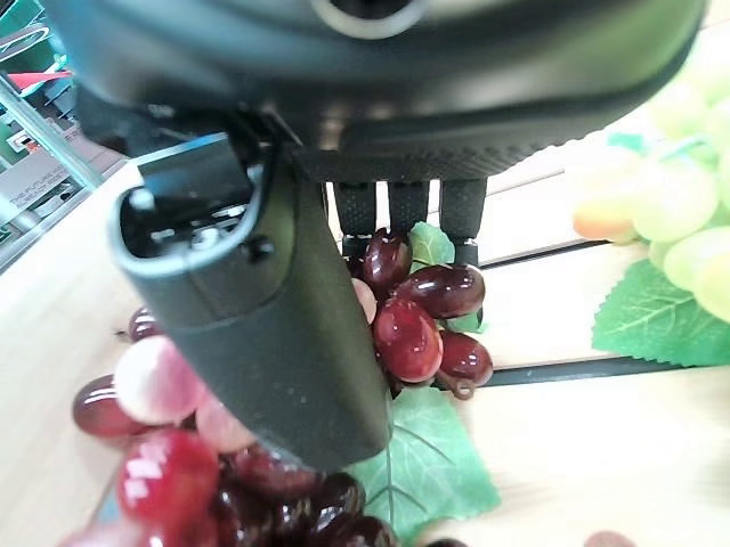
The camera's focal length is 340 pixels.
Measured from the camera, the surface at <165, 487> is 8.6cm away.
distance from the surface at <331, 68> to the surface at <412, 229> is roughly 9.8cm
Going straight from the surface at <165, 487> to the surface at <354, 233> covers 10.4cm.
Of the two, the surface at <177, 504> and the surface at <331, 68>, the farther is the surface at <177, 504>.
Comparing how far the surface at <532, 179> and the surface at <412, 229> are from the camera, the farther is the surface at <532, 179>.
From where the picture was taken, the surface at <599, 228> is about 13.3cm away.
